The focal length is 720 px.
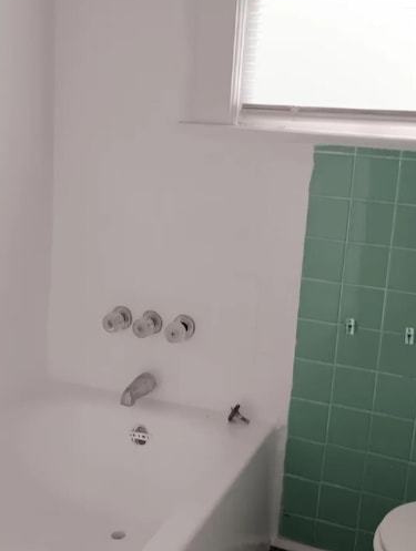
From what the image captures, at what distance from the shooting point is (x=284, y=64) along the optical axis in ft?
6.62

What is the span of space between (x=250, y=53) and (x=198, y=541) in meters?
1.31

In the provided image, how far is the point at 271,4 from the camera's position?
2.01 metres

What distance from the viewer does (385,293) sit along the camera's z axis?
2.01 m

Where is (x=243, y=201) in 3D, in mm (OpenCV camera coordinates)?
(105, -219, 2108)

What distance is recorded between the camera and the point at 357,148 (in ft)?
6.39

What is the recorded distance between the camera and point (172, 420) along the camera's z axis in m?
2.20

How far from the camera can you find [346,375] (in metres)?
2.09

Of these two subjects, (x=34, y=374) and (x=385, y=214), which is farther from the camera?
(x=34, y=374)

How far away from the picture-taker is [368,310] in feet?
6.67

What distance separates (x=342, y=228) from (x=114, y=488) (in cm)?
106

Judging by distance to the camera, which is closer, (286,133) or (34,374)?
(286,133)

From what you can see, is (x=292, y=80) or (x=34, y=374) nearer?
(x=292, y=80)

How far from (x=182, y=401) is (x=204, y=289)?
372 mm

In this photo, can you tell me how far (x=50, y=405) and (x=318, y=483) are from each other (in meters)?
0.87

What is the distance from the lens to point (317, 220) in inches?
80.1

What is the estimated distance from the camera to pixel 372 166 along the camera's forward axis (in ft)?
6.39

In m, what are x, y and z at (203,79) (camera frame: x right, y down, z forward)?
(-0.01, -0.56, 2.05)

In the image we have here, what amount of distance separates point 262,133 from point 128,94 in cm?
46

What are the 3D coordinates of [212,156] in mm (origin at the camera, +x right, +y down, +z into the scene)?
(14, -351, 2114)

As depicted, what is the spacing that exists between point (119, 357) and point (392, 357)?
2.87 ft
